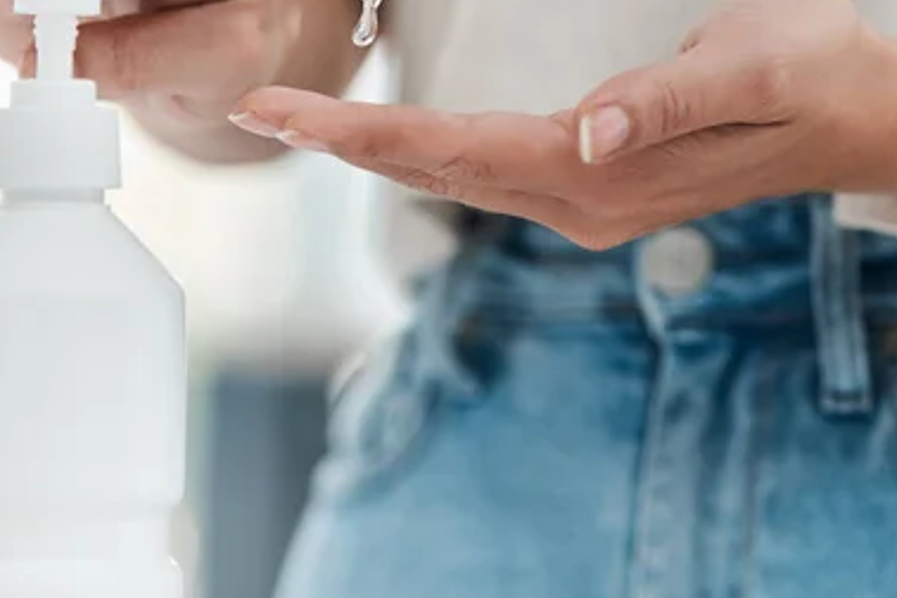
1. What depth does the camera see the belt loop at (838, 314) at?
about 73.6 cm
2. How wide is the belt loop at (838, 314) where the fingers would close on it?
about 1.3 cm
3. Please tell me how long the belt loop at (838, 314) is.
about 6.0 cm
